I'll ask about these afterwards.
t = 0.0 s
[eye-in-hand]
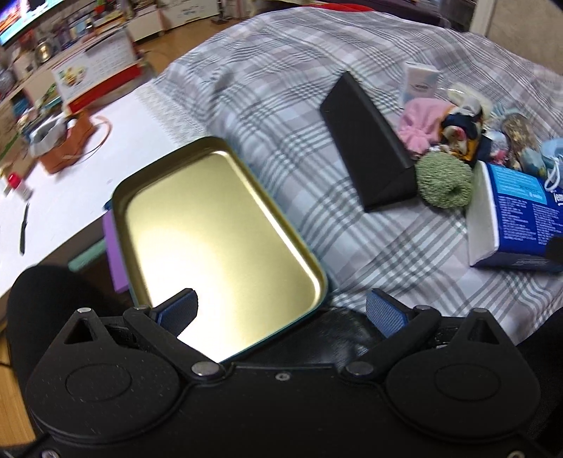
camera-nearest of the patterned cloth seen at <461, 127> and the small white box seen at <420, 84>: the patterned cloth
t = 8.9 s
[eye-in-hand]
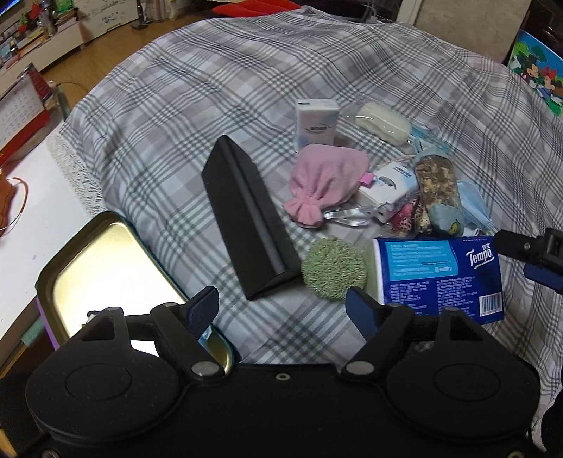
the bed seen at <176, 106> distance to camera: 37.0 cm
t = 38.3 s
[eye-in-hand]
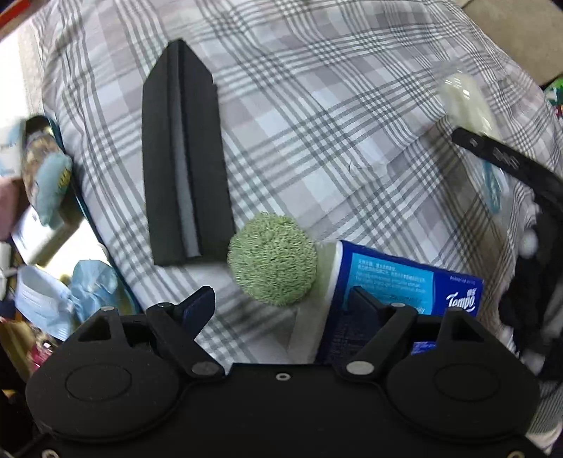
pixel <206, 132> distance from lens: 17.6 cm
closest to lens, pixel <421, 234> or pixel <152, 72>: pixel <152, 72>
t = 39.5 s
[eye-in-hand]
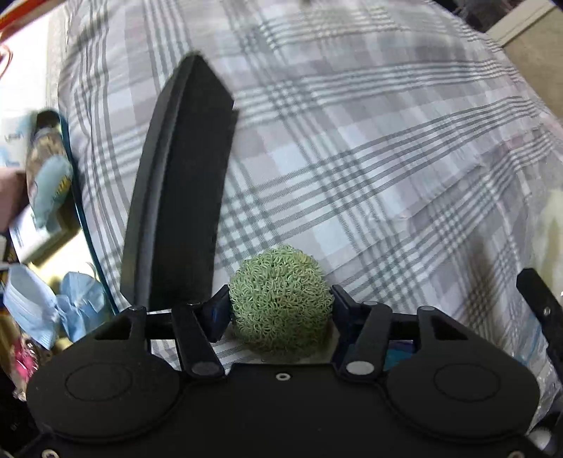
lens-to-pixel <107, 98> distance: 18.4 cm
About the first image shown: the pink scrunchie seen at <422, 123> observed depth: 26.0 cm
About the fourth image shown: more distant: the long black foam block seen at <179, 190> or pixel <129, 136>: pixel <129, 136>
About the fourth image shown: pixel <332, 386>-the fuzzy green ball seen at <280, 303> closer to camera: pixel <332, 386>
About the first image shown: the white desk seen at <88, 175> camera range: 42.9 cm
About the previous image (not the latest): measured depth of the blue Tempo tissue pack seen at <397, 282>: 16.1 cm
